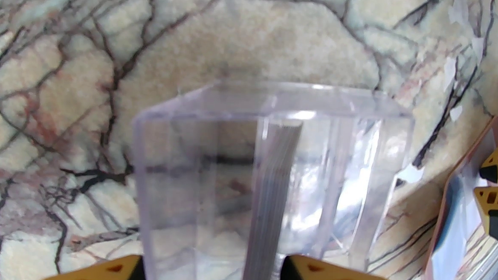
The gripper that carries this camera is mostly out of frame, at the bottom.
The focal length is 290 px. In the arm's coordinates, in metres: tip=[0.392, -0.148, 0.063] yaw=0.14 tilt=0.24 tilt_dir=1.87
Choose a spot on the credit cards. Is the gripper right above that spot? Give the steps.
Credit cards: at (269, 190)
Spot straight below the gripper: (204, 191)
Offset right in the picture: about 0.019 m
Offset up in the picture: about 0.032 m
Picture right, in the arm's axes = (cos(yaw), sin(yaw)) = (cos(0.14), sin(0.14)) = (0.990, 0.140)
Picture up, in the arm's axes = (-sin(yaw), cos(yaw)) = (-0.140, 0.990)
Move = offset right * picture right + offset up * picture up = 0.019 * (0.990, 0.140) + 0.032 * (-0.140, 0.990) = (0.014, 0.034) m
Goal = tip + move = (0.392, -0.148) + (0.014, 0.034) = (0.406, -0.114) m
Length of the move = sqrt(0.014^2 + 0.034^2) = 0.037 m
Lined up (within 0.02 m)? 0.037 >= 0.02, so no
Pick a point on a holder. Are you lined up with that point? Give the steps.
Holder: at (441, 224)
Spot straight below the gripper: (204, 191)
Offset right in the picture: about 0.151 m
Offset up in the picture: about -0.022 m
Picture right, in the arm's axes = (cos(yaw), sin(yaw)) = (cos(0.14), sin(0.14)) = (0.990, 0.140)
Picture up, in the arm's axes = (-sin(yaw), cos(yaw)) = (-0.140, 0.990)
Move = offset right * picture right + offset up * picture up = 0.151 * (0.990, 0.140) + (-0.022) * (-0.140, 0.990) = (0.153, -0.001) m
Goal = tip + move = (0.392, -0.148) + (0.153, -0.001) = (0.545, -0.149) m
Length of the move = sqrt(0.153^2 + (-0.001)^2) = 0.153 m
Lined up (within 0.02 m)? 0.153 >= 0.02, so no
